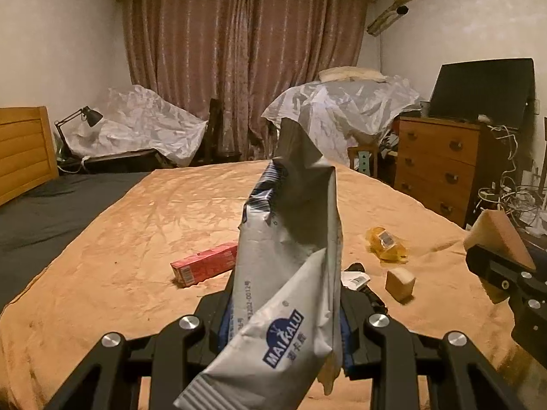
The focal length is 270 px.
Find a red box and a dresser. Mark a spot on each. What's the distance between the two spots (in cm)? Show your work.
Red box: at (200, 266), depth ~ 43.3 cm
Dresser: at (447, 159), depth ~ 131.5 cm
Difference in the image plane ~ 114.3 cm
Depth difference = 131.5 - 43.3 = 88.2 cm
Straight-line distance = sqrt(difference in the image plane**2 + depth difference**2) = sqrt(114.3**2 + 88.2**2) = 144.4 cm
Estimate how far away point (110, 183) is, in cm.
113.9
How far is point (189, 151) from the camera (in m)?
2.023
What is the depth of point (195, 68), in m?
2.314
